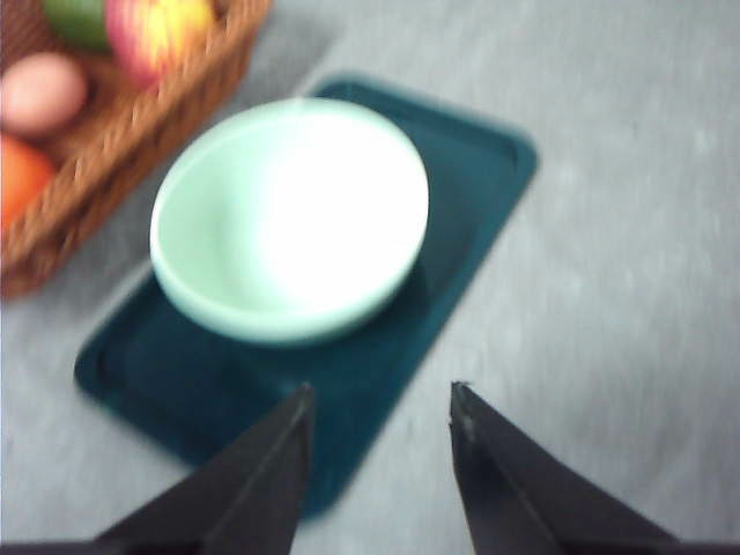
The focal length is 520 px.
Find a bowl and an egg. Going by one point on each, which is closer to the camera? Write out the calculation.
Bowl: at (289, 219), depth ≈ 30.0 cm
Egg: at (44, 86), depth ≈ 34.1 cm
Comparison: 30.0 < 34.1
Closer to the camera: bowl
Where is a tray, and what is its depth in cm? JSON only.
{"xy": [191, 386], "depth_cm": 27.3}
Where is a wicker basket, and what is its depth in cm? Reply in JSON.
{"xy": [127, 130], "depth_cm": 28.7}
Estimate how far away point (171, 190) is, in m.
0.255
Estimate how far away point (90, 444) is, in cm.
26.6
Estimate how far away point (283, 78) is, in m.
0.385
